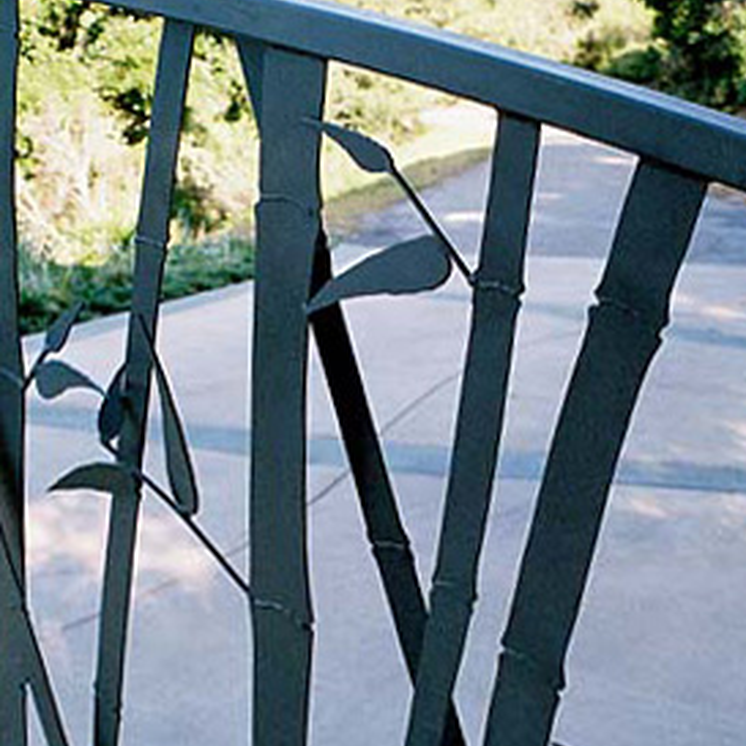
what's the real distance the vertical metal bar located at column 282, row 640 to the metal leaf cutout located at column 173, row 438
Use m. Number only.
0.21
What is the true length of the metal leaf cutout located at column 173, row 438, not its size in pixels? Use m. Number only.
0.18
